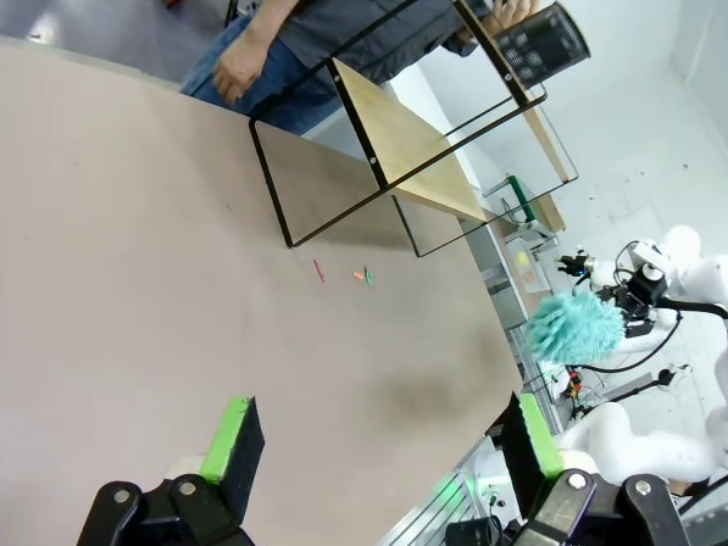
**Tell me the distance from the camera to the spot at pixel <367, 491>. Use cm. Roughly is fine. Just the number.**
49

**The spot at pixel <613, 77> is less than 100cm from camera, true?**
no

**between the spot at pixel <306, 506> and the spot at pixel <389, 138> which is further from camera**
spot at pixel <389, 138>

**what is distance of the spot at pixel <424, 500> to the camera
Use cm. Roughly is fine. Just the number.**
59

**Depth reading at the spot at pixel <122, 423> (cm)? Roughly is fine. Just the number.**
30

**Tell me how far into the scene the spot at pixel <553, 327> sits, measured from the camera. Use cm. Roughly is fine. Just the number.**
49

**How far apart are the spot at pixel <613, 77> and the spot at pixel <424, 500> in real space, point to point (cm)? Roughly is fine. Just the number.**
297

